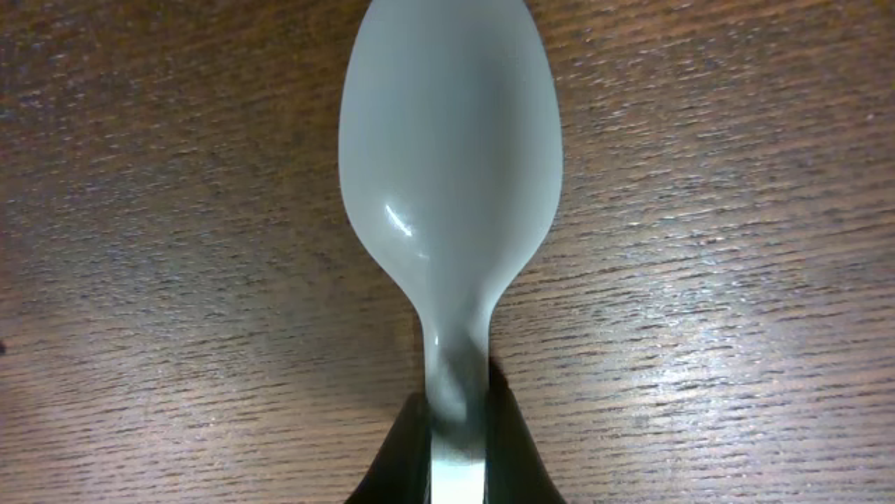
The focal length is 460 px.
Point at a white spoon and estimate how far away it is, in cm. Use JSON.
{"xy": [452, 135], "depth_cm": 6.9}
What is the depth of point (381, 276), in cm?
8.6
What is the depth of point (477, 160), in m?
0.071
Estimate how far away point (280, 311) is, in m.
0.090
